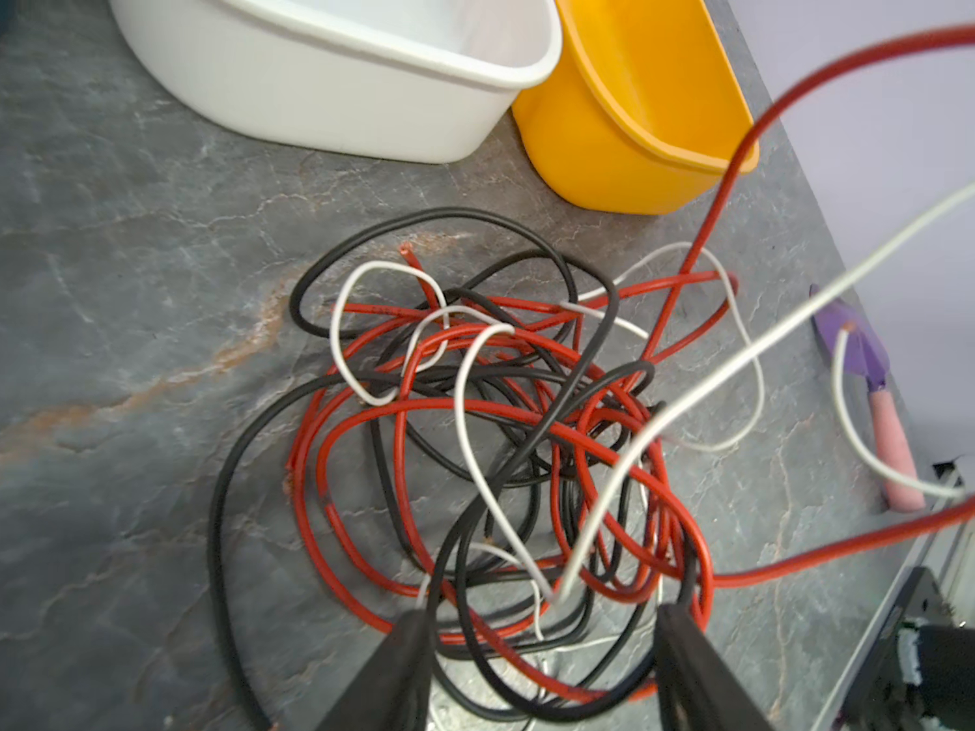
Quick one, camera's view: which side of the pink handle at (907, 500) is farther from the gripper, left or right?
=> Right
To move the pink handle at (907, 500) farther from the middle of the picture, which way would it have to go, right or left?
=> Right
